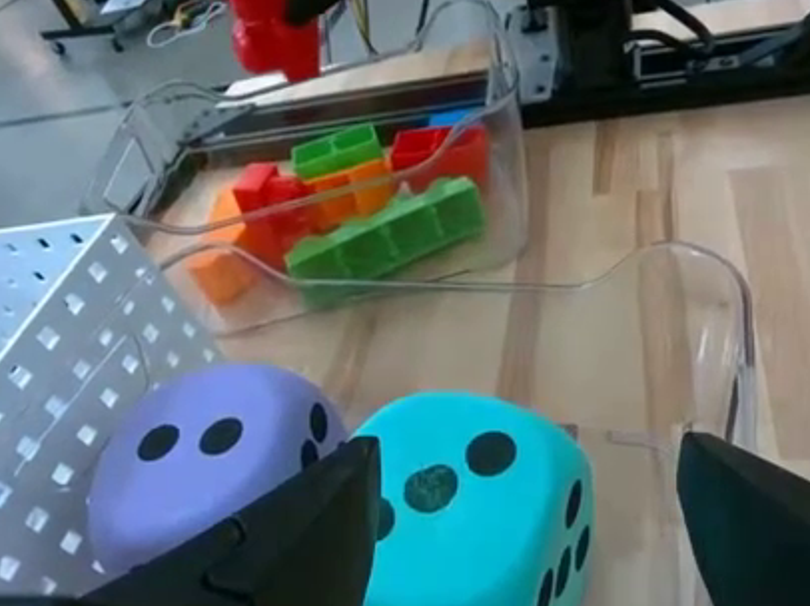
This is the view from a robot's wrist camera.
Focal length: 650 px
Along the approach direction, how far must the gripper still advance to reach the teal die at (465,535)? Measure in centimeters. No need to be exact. 7 centimeters.
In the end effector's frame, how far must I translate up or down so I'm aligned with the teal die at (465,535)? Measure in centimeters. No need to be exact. 6 centimeters down.
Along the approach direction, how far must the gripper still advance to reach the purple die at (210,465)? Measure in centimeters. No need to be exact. 11 centimeters.
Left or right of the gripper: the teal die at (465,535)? Left.
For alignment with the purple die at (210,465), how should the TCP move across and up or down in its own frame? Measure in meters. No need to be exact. 0.11 meters to the left, then 0.06 meters down.
